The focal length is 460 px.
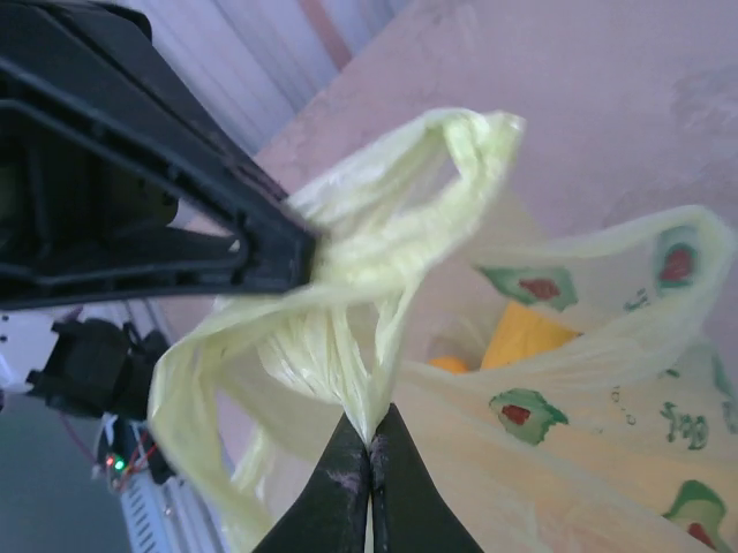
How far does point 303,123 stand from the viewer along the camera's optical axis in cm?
68.7

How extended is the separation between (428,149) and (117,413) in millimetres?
494

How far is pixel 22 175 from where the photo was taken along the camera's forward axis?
9.7 centimetres

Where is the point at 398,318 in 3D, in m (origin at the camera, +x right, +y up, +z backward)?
(0.007, -0.009, -0.095)

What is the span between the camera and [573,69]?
489 millimetres

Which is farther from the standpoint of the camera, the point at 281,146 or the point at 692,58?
the point at 281,146

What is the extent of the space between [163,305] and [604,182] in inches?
21.90

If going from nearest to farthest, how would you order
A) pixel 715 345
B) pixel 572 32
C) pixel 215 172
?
pixel 215 172 < pixel 715 345 < pixel 572 32

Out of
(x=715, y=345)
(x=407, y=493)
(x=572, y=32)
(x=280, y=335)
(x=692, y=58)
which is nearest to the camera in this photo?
(x=407, y=493)

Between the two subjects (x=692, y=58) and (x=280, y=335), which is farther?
(x=692, y=58)

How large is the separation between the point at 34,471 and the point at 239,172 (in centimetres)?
69.0

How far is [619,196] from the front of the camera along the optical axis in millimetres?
393

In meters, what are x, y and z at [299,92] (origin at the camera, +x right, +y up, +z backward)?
(-0.115, 0.310, -0.774)

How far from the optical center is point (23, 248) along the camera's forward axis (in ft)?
0.336

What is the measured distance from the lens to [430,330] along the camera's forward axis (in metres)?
0.414

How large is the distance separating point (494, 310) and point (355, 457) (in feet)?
1.122

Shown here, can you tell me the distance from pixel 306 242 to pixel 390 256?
0.058 ft

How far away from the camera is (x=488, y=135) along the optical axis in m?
0.082

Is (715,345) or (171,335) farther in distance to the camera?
(171,335)

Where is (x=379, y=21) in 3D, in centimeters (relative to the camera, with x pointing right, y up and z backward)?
(2.4, 44.0, -78.7)

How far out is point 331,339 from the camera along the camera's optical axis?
0.102 m

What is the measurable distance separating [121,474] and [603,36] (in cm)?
71.4

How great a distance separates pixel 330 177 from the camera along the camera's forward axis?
93 millimetres
